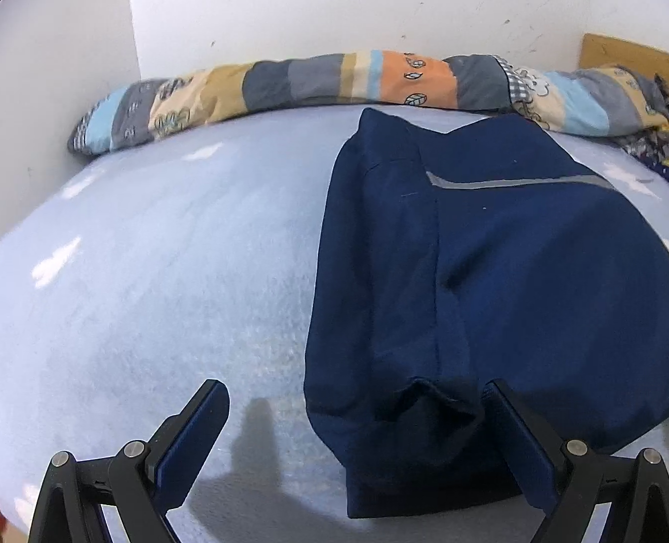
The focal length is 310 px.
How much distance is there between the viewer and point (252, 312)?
0.573 ft

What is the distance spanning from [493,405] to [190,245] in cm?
24.2

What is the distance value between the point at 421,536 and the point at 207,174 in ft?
1.38

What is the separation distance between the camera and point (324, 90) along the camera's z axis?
1.993ft

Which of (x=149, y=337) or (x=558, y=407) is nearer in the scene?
(x=558, y=407)

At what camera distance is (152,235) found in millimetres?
266

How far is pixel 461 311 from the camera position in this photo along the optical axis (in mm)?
123

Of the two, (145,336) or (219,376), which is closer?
(219,376)

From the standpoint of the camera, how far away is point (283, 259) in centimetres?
21.0

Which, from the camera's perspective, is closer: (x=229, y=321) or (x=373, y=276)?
(x=373, y=276)

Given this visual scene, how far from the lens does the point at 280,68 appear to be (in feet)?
1.94

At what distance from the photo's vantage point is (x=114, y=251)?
0.849ft

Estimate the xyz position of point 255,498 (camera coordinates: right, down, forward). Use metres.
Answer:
(-0.034, 0.092, 0.098)

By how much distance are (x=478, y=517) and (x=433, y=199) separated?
0.522ft

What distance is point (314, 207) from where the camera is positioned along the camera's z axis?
10.41 inches

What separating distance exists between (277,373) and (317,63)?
2.260 ft

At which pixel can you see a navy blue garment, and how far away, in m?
(508, 270), 0.133 m

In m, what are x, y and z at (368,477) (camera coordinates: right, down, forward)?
(0.010, 0.067, 0.085)

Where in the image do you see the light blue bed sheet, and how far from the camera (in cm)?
(158, 270), 21.9 cm

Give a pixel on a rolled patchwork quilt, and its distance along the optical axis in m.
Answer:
[338,81], 0.593 m
